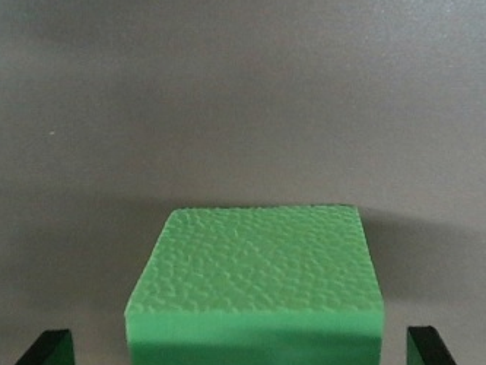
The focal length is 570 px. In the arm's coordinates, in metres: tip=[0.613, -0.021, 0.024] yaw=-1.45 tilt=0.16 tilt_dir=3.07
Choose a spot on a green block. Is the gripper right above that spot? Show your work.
Green block: pixel (251, 351)
Going straight down, the gripper lands at: (242, 334)
Error right in the picture: about 0.005 m
Error up in the picture: about 0.017 m (measured in the arm's xy plane; from this camera angle, the point appears below the landing spot)
Picture right, in the arm's axes = (cos(yaw), sin(yaw)) = (cos(-1.45), sin(-1.45)) = (0.121, -0.993)
Picture up, in the arm's axes = (-sin(yaw), cos(yaw)) = (0.993, 0.121)
Move = error right * picture right + error up * picture up = 0.005 * (0.121, -0.993) + 0.017 * (0.993, 0.121) = (0.017, -0.003) m
Goal = tip + move = (0.613, -0.021) + (0.017, -0.003) = (0.630, -0.024) m
Length of the move = sqrt(0.017^2 + (-0.003)^2) = 0.017 m
Lined up (within 0.02 m)? 0.017 < 0.02, so yes
